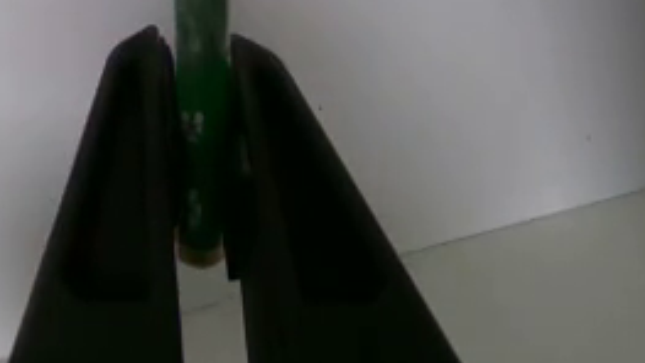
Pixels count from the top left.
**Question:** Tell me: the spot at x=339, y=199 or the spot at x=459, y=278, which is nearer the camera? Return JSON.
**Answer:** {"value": "spot at x=339, y=199"}

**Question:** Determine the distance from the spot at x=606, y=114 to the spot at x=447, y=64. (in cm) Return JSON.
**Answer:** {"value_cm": 4.5}

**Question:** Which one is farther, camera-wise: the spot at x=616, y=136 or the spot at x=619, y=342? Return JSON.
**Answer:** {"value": "spot at x=616, y=136"}

